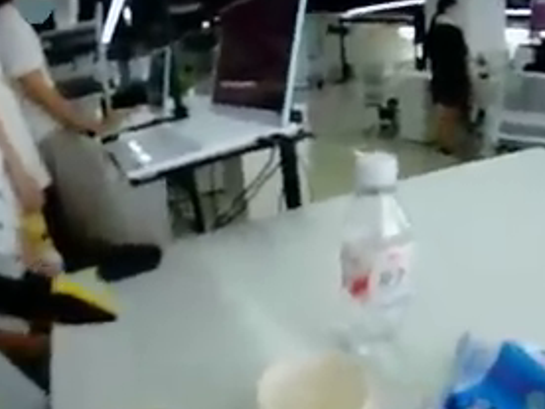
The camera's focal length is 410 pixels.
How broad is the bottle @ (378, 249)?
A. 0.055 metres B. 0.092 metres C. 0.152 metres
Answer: A
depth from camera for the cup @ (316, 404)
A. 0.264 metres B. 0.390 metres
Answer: A
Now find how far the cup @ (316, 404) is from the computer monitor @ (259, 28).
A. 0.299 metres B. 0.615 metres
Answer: B
